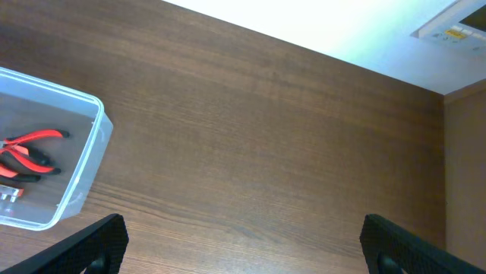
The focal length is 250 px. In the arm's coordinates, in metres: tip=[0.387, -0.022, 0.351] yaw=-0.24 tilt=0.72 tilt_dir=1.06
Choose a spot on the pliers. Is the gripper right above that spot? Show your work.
Pliers: at (33, 159)
Where the gripper would land: (194, 206)
Offset right in the image ~ -0.255 m
Offset up in the image ~ 0.069 m
Image right, in the arm's axes = (cos(yaw), sin(yaw)) = (cos(-0.24), sin(-0.24)) = (0.971, -0.238)
Image up, in the arm's axes = (-sin(yaw), cos(yaw)) = (0.238, 0.971)
Move = offset right * image right + offset up * image up = -0.255 * (0.971, -0.238) + 0.069 * (0.238, 0.971) = (-0.231, 0.128) m
New position = tip + move = (0.387, -0.022) + (-0.231, 0.128) = (0.156, 0.106) m
Distance to move = sqrt((-0.231)**2 + 0.128**2) = 0.264 m
Lined up (within 0.02 m)? 0.264 >= 0.02, so no
